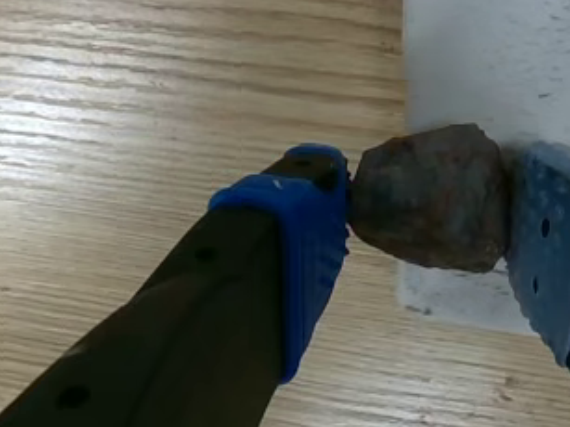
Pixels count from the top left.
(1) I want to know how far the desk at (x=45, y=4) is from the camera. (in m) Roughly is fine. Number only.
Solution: 0.14
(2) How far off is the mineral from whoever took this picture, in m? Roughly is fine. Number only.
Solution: 0.13
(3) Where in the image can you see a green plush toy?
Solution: Not in this picture
